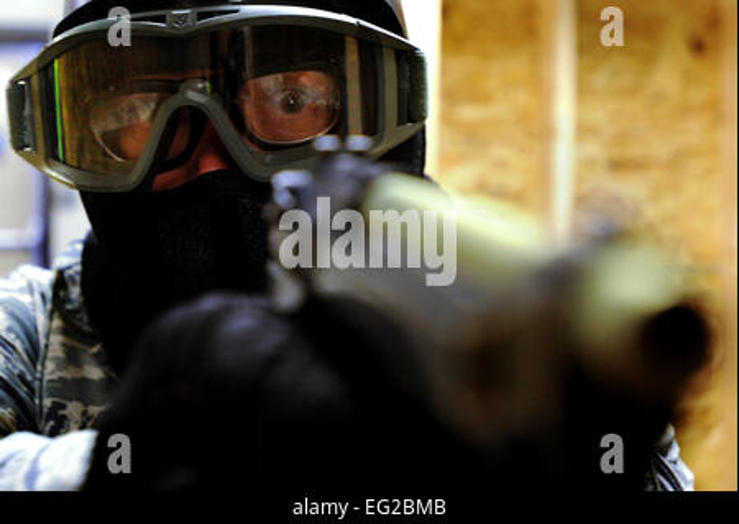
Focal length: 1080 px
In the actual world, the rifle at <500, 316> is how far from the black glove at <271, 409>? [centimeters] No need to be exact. 11 cm
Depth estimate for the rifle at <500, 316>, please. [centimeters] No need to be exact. 40 cm
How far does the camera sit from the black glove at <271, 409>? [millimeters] 457 mm
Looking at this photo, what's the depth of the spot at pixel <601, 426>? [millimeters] 423 mm
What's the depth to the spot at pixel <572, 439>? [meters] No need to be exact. 0.42 m
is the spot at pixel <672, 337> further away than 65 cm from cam no
